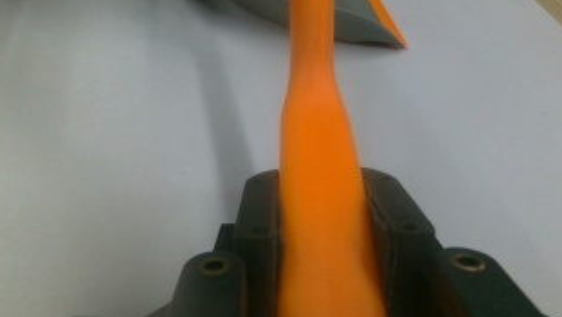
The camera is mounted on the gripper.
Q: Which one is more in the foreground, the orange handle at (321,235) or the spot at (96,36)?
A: The orange handle at (321,235)
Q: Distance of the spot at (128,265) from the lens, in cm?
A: About 14.7 cm
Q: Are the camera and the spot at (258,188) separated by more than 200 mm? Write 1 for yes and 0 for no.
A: 0
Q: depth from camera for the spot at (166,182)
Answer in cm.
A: About 17.6 cm
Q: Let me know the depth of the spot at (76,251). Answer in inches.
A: About 5.8 in
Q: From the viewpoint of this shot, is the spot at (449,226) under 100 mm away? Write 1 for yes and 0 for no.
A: 0
